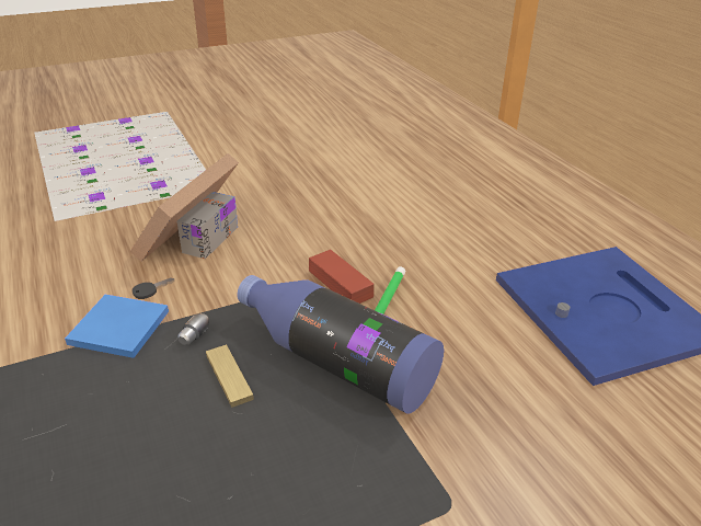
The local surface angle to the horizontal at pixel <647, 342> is 0 deg.
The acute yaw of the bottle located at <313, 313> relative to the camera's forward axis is 54 deg.
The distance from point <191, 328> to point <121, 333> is 2.7 inches.
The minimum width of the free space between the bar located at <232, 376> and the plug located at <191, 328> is 0.8 inches.
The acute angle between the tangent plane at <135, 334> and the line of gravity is 89 deg.
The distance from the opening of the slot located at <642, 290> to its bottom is 0.3 inches.
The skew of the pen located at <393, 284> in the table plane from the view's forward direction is 20 deg.
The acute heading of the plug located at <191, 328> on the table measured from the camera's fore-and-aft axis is 23 deg.
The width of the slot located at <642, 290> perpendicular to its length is 0.5 inches.
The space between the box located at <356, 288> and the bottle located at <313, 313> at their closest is 1.6 inches.
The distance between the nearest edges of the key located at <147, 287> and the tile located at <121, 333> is 0.4 inches.
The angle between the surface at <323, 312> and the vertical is 67 deg.
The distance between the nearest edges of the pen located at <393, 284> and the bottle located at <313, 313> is 1.1 inches.
